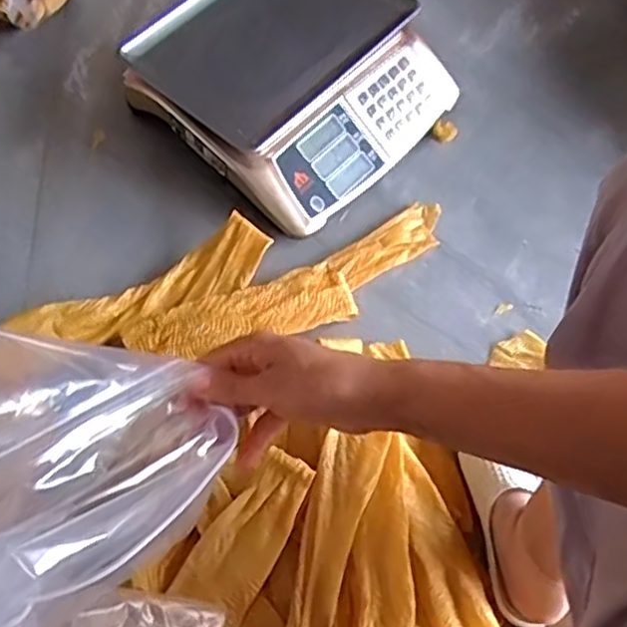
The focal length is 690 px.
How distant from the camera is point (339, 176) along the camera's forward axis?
2.894 ft

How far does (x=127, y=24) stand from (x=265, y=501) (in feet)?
2.805

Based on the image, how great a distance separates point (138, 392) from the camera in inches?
15.45

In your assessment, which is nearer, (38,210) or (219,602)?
(219,602)

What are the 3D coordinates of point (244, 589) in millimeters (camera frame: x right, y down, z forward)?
(-65, 262, 644)

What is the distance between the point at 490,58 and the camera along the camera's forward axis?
1027 millimetres

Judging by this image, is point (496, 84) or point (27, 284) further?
point (496, 84)

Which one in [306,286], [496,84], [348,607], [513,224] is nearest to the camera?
[348,607]

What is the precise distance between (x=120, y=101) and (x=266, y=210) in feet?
0.865

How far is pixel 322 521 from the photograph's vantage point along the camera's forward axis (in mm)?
663

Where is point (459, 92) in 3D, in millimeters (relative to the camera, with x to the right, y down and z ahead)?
(200, -304, 976)

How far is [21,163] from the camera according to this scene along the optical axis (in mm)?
903

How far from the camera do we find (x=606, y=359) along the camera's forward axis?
428 millimetres

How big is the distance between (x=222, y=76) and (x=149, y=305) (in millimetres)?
287

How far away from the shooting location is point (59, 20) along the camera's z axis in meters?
1.017

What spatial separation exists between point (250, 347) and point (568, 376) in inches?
7.04

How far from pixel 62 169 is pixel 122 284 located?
194mm

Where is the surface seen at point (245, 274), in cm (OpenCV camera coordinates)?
(-8.1, -4.6, 82.0)

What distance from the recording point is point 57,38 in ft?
3.337

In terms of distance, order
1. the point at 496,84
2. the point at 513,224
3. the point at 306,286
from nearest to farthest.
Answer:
1. the point at 306,286
2. the point at 513,224
3. the point at 496,84

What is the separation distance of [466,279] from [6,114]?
2.146 ft

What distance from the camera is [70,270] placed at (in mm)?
831

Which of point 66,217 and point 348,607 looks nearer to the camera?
point 348,607
